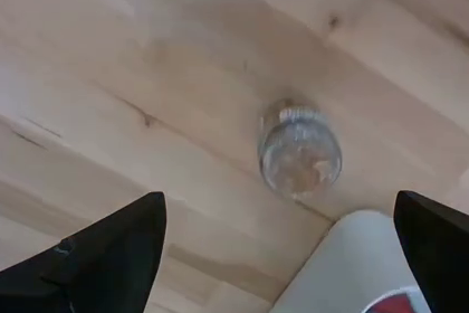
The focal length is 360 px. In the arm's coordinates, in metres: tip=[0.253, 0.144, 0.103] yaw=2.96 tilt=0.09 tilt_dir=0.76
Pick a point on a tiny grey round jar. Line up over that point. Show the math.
Tiny grey round jar: pixel (300, 151)
Going straight down, the gripper lands at: (286, 126)
Gap right in the image ~ 0.007 m
Gap up in the image ~ -0.007 m
Image right, in the arm's axes = (cos(yaw), sin(yaw)) = (cos(2.96), sin(2.96)) = (-0.984, 0.181)
Image up, in the arm's axes = (-sin(yaw), cos(yaw)) = (-0.181, -0.984)
Move = gap right * image right + gap up * image up = 0.007 * (-0.984, 0.181) + (-0.007) * (-0.181, -0.984) = (-0.006, 0.008) m
Target = tip + move = (0.253, 0.144) + (-0.006, 0.008) = (0.247, 0.152) m
Distance to move = sqrt((-0.006)**2 + 0.008**2) = 0.010 m
Lined up already (within 0.02 m)? 0.010 < 0.02, so yes
